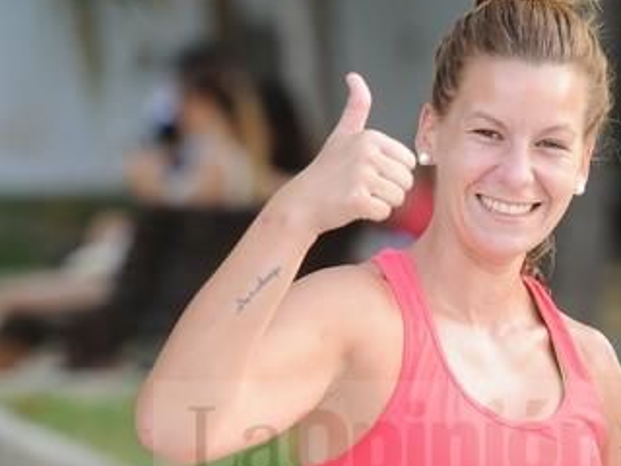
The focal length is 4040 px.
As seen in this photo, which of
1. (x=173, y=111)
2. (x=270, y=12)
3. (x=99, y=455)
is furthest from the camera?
(x=270, y=12)

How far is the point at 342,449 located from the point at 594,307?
1605 centimetres

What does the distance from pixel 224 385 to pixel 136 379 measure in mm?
13616

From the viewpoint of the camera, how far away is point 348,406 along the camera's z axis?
4.86 meters

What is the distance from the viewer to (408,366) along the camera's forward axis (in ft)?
15.9

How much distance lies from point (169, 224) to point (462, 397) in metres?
13.8

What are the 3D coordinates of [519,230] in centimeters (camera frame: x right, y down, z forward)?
(25, 0, 492)

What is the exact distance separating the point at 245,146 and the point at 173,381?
1490 centimetres

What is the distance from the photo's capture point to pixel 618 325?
29079 millimetres

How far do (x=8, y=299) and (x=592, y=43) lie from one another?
15536mm

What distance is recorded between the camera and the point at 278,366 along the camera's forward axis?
4688 mm

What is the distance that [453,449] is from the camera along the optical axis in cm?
481

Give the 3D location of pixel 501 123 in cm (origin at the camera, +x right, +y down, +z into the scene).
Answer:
(23, -13, 491)

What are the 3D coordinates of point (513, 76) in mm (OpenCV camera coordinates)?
(246, -190, 4899)

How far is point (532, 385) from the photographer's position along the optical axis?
5.02 meters

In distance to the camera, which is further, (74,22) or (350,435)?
(74,22)

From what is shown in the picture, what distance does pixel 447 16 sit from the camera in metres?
43.8

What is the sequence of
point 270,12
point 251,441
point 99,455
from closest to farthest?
1. point 251,441
2. point 99,455
3. point 270,12

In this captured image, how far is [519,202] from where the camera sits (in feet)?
16.1

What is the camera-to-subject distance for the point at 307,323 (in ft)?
15.6

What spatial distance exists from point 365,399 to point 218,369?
0.98ft

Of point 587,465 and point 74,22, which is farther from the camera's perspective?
point 74,22
